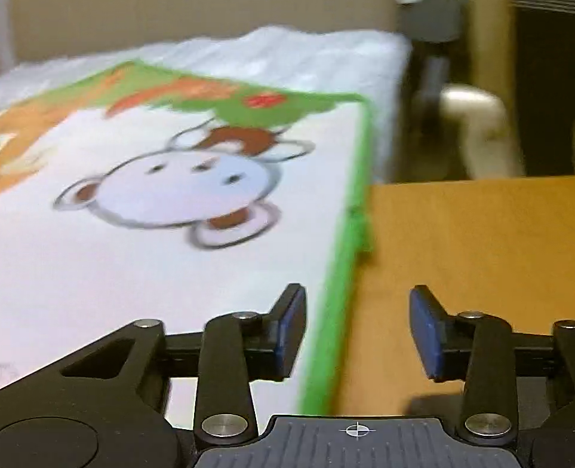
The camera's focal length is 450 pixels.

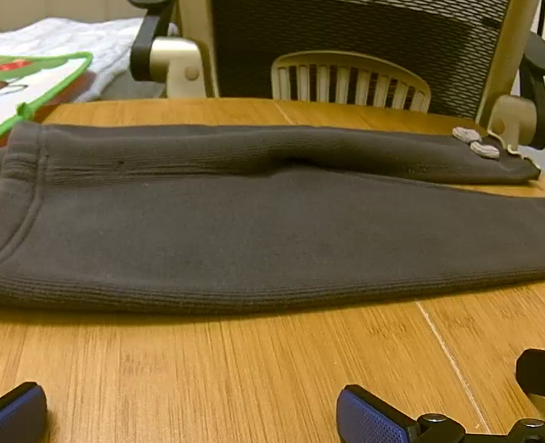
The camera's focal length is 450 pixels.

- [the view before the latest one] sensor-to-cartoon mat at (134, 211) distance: 0.329m.
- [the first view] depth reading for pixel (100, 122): 0.576m.
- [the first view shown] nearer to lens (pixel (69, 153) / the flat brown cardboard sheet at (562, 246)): The flat brown cardboard sheet at (562, 246).
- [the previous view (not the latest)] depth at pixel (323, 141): 0.436m.
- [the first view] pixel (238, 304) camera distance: 0.234m.
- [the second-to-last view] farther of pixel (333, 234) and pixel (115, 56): Pixel (115, 56).
